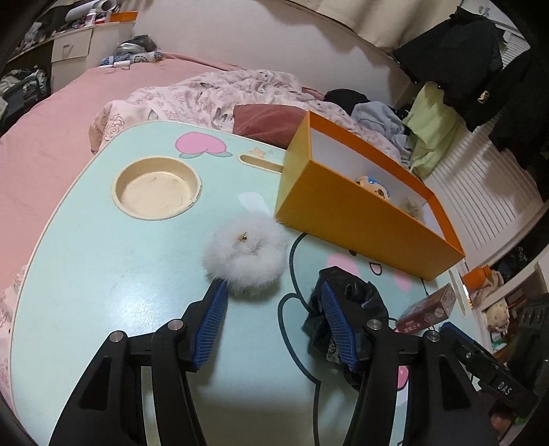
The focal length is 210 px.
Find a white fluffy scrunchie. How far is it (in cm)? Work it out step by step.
Position in the image: (245, 256)
Edge pixels: (218, 228), (278, 279)
Size in the image = √((278 − 218)² + (279 − 228)²) = 79 px
Physical size ≈ 4.7 cm
Depth = focal length × physical size ÷ size in the image = 210 × 4.7 ÷ 79 = 12.5 cm
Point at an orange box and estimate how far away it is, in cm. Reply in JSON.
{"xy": [353, 220], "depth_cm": 16.6}
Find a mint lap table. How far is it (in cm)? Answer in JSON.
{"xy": [103, 274], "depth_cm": 9.8}
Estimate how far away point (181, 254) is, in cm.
13.1
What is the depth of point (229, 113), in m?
0.49
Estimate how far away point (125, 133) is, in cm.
17.8
